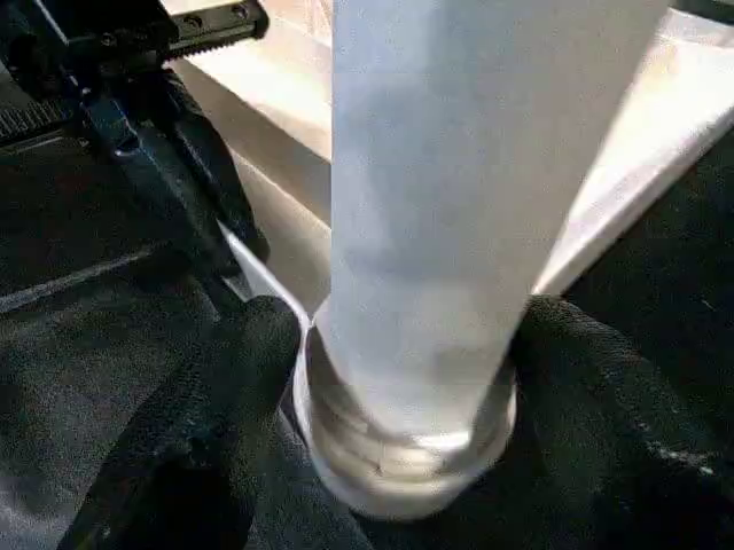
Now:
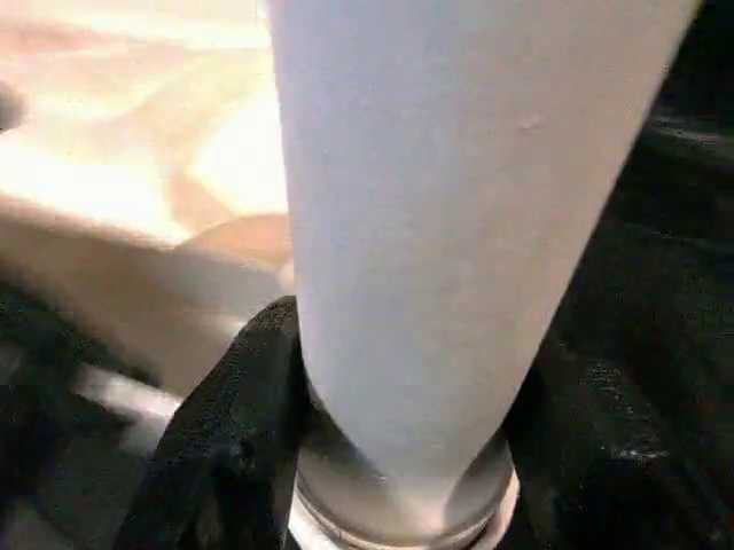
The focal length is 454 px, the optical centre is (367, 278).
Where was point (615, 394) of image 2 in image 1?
on the gripper
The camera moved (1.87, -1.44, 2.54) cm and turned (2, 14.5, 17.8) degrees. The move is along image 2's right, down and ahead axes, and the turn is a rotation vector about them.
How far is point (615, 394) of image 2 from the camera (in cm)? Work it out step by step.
Match in image 1: it moves with the camera, so can't triangulate
Depth by eye ≈ 6.8 cm
